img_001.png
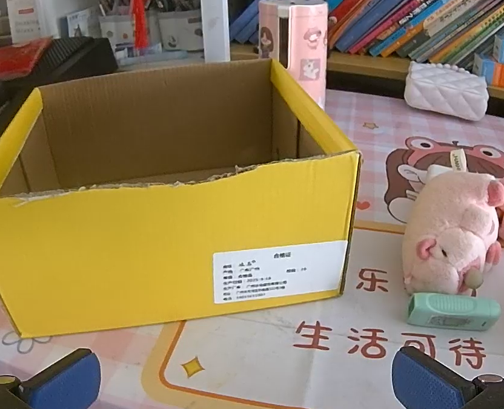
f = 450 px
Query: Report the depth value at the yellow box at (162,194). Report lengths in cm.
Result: around 24.1 cm
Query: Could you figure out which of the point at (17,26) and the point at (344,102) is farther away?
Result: the point at (17,26)
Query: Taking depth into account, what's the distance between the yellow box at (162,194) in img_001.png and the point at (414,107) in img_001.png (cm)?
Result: around 48.8 cm
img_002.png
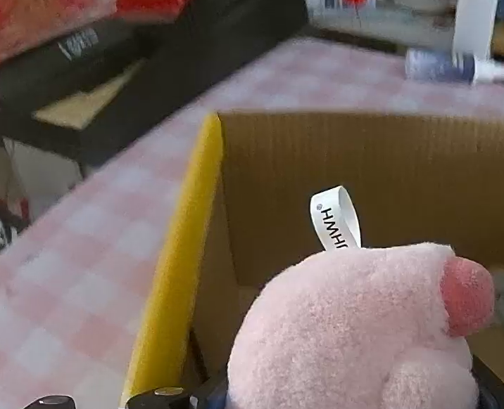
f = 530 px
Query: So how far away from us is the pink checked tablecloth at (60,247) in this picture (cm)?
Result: around 35.1 cm
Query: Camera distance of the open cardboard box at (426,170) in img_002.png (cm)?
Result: around 24.3 cm
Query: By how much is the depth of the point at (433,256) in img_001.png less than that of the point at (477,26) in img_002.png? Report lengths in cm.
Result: 20.8 cm
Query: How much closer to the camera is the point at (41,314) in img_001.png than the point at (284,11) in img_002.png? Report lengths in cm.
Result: 34.1 cm
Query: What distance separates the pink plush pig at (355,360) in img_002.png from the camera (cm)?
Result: around 10.3 cm
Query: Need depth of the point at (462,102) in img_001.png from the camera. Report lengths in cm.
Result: around 58.0 cm
